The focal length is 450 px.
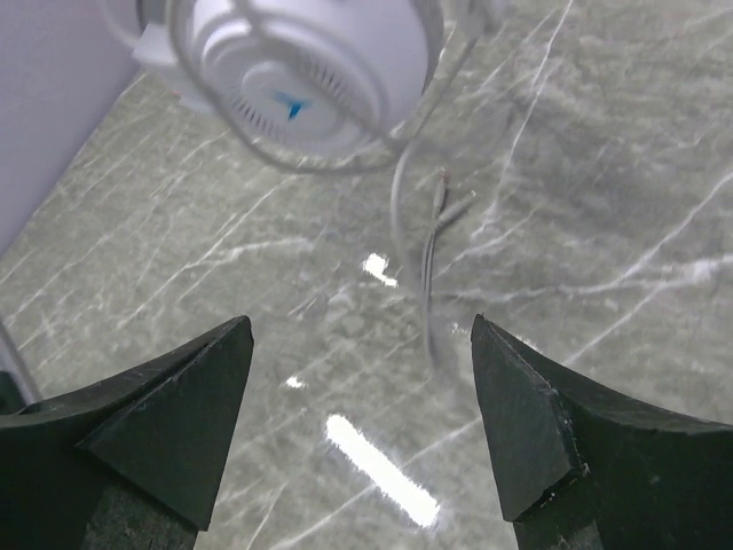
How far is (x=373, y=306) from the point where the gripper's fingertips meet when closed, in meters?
0.22

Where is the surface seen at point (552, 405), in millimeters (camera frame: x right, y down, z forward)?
(32, 24, 80)

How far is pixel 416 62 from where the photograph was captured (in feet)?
0.55

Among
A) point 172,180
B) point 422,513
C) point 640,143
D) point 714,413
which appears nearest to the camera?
point 714,413

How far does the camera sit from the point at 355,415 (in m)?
0.34

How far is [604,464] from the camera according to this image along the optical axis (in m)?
0.06

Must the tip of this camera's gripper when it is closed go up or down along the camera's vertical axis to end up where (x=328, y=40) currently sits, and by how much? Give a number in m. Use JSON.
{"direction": "up", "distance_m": 0.094}

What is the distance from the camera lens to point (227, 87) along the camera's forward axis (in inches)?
6.86

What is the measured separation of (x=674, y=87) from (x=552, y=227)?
13.4 cm

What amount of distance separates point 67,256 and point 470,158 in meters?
0.53

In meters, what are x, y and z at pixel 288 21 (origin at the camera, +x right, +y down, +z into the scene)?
(-0.028, -0.082, 0.145)

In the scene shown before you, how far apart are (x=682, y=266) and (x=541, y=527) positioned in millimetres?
260

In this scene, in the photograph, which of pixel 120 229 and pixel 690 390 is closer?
pixel 690 390

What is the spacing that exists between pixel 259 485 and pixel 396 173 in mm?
282

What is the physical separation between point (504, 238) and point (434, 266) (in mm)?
57

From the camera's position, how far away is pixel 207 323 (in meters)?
0.43

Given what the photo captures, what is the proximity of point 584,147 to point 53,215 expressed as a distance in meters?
0.67

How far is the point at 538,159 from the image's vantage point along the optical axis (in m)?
0.35

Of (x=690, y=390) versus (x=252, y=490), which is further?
(x=252, y=490)

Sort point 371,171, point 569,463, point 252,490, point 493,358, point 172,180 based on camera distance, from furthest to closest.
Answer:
point 172,180 > point 371,171 > point 252,490 > point 493,358 > point 569,463

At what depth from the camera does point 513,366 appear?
0.10 metres

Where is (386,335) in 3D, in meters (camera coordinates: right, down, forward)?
(0.009, 0.049, 0.352)

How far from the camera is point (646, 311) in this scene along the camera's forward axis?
0.28 metres

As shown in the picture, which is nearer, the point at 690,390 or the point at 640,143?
the point at 690,390

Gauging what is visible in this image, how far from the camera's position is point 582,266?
308 mm

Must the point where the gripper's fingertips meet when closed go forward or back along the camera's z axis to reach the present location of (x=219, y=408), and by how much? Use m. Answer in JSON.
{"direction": "back", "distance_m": 0.030}

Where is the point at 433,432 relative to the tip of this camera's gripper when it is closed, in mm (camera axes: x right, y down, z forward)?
(46, 92, 163)
